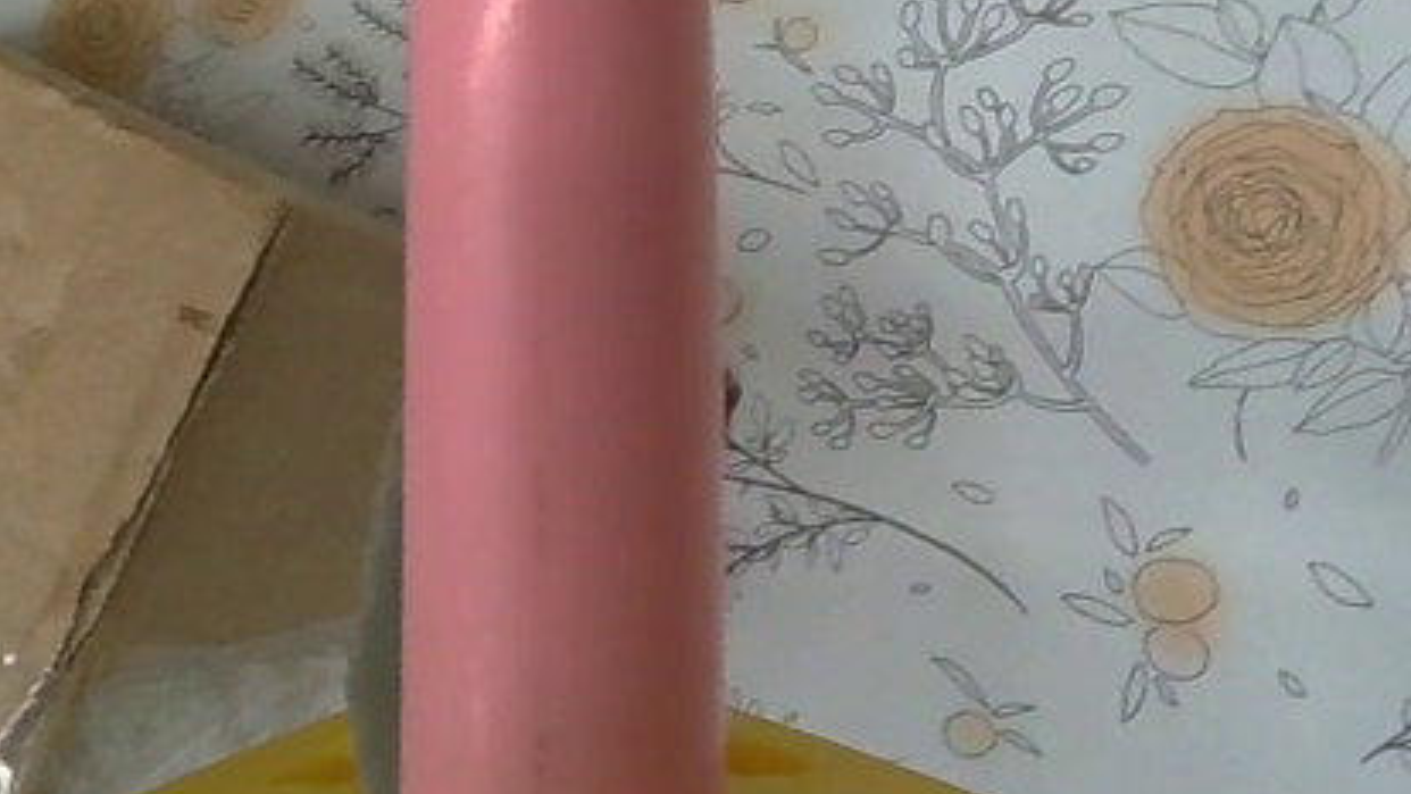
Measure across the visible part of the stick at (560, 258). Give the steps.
Actual span ≈ 1.2 cm
Edges: (410, 258), (714, 258)
Apparent span = 714 - 410 = 304 px
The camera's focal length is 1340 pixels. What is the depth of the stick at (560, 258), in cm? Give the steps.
Distance = focal length × actual span / apparent span = 1340 × 1.2 / 304 = 5.3 cm
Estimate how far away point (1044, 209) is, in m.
0.241
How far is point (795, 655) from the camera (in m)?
0.246
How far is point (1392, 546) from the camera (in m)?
0.212
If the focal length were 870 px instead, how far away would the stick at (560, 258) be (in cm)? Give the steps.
Distance = focal length × actual span / apparent span = 870 × 1.2 / 304 = 3.4 cm
